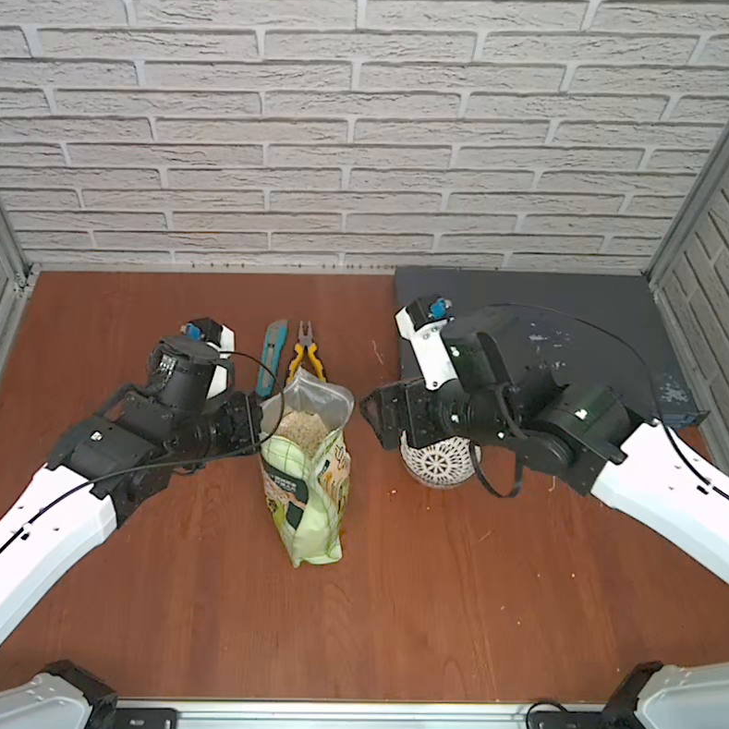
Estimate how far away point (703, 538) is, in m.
0.47
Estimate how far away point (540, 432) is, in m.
0.53
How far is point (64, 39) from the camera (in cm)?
93.6
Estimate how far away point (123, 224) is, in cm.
118.9
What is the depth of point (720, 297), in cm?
108.7
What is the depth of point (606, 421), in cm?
51.3
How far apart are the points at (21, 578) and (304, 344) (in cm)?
69.7
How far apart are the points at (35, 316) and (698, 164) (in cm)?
114.1
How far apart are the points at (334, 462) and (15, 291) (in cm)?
76.6
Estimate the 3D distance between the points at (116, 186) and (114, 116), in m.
0.13
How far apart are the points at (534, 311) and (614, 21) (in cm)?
44.2
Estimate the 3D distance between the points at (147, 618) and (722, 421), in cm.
93.2
